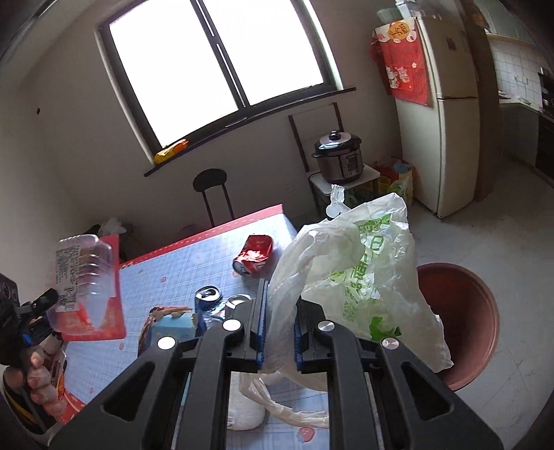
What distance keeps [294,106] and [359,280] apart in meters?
1.398

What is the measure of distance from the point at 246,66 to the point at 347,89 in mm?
719

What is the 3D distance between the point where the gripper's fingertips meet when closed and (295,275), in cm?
4.2

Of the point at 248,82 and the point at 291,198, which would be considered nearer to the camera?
the point at 248,82

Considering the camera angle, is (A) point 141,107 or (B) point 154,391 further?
(A) point 141,107

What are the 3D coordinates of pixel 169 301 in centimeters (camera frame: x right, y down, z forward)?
(-28.2, 18.9, 49.5)

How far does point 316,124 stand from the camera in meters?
1.320

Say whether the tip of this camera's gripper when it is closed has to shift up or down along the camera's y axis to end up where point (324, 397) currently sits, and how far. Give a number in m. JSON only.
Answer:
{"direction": "down", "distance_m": 0.173}

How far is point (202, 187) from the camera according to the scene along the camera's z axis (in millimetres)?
1247

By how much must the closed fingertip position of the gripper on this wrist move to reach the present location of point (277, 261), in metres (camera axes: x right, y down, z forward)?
(0.002, 0.033, 0.337)

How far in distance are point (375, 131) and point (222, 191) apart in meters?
1.249

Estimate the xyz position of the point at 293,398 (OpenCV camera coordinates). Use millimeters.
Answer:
(24, 231, 224)

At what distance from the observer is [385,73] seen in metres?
1.039

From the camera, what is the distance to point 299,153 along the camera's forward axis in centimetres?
142.0

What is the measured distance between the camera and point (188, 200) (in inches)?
56.41

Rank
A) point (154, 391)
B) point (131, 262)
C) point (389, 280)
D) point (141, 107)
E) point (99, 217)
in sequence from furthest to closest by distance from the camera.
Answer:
point (99, 217), point (141, 107), point (131, 262), point (389, 280), point (154, 391)

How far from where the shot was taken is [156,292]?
0.544 metres

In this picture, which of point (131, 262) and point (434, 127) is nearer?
point (131, 262)

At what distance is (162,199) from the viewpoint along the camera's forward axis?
1.377 metres

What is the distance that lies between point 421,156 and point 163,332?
5.348 feet

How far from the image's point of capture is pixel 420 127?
3.382 ft

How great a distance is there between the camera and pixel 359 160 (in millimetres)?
1111

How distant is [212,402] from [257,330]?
1.43 inches

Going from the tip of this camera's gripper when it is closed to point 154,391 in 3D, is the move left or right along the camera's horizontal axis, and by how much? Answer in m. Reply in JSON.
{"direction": "left", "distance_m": 0.036}

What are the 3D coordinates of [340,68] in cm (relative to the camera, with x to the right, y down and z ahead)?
(44.4, -111.1, 110.6)

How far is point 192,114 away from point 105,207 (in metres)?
0.989

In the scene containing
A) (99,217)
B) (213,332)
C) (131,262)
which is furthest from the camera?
(99,217)
